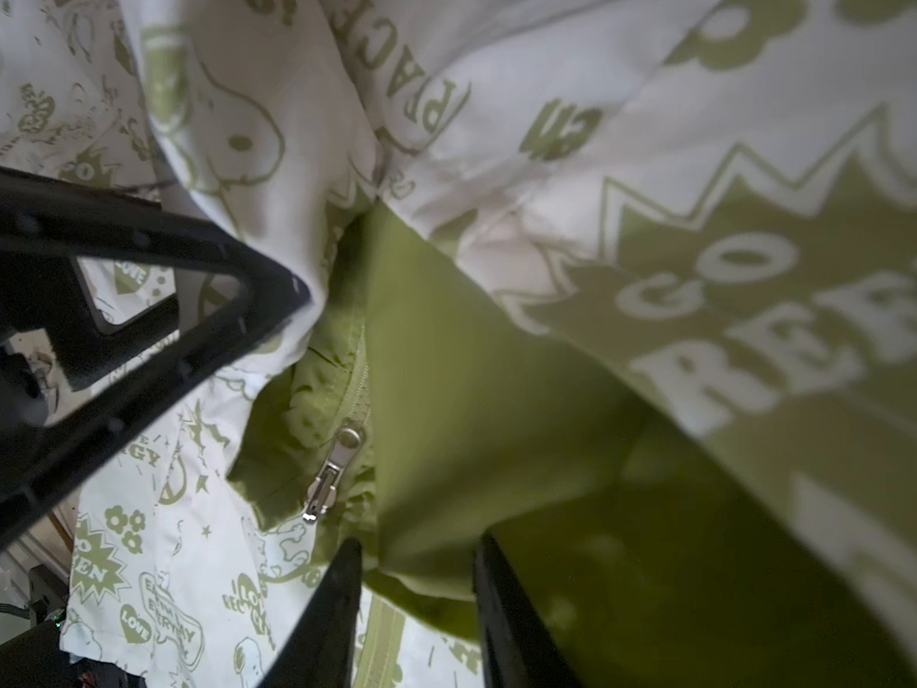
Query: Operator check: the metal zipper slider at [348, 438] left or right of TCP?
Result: left
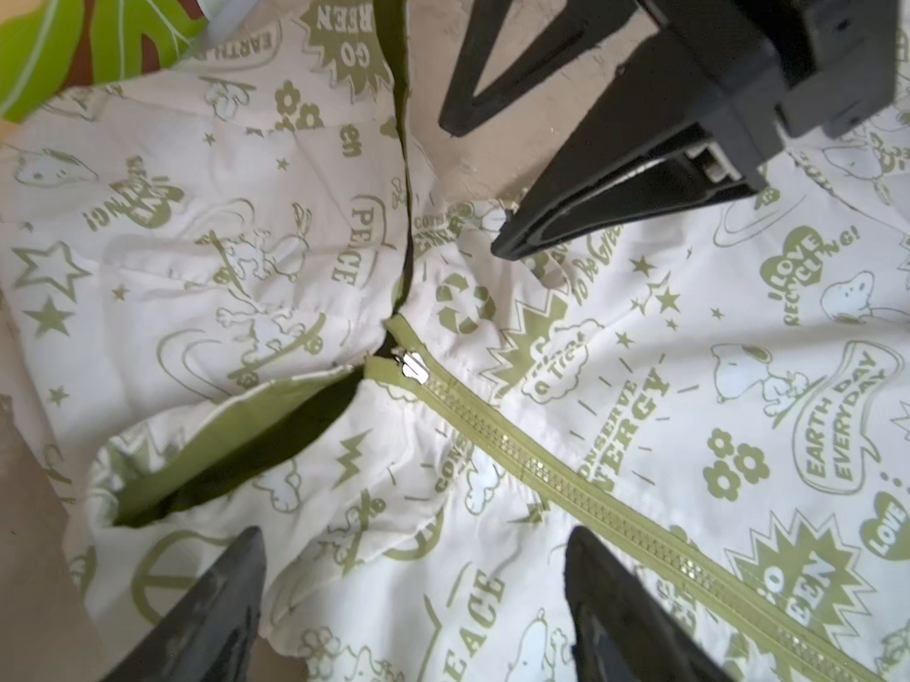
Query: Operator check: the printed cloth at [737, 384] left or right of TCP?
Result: right
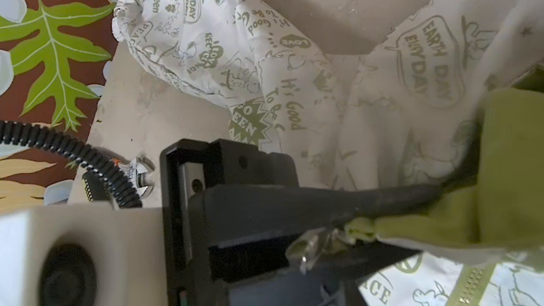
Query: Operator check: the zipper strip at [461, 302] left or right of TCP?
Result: right
